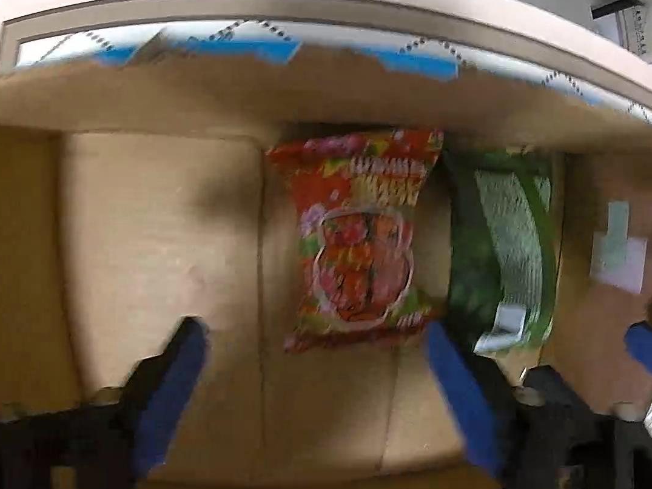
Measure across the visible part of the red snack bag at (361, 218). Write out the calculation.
True size ≈ 10.1 cm
Edges: (354, 133), (373, 340)
Apparent size = sqrt((373 - 354)^2 + (340 - 133)^2) = 208 px
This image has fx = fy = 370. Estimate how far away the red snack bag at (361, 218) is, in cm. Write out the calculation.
Distance = focal length * true size / apparent size = 370 * 10.1 / 208 = 18.0 cm
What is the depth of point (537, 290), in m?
0.155
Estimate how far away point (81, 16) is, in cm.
16.5
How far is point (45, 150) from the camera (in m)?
0.156
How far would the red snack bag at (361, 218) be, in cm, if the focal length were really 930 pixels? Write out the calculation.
Distance = focal length * true size / apparent size = 930 * 10.1 / 208 = 45.2 cm
